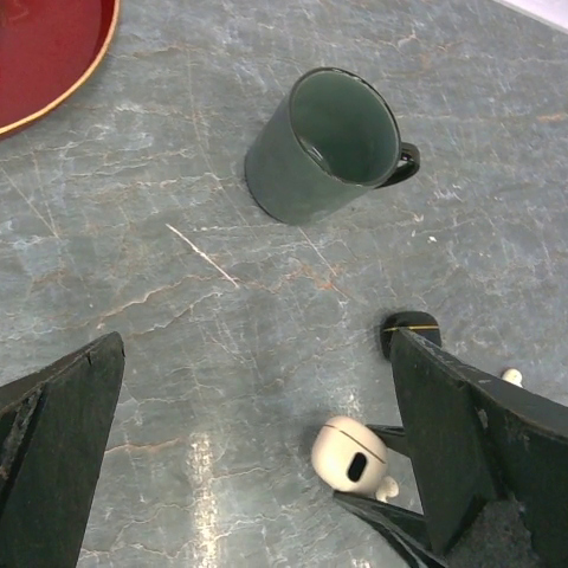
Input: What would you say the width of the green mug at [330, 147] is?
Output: 8cm
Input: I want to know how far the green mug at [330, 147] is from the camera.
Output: 38cm
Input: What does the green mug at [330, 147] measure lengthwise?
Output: 12cm
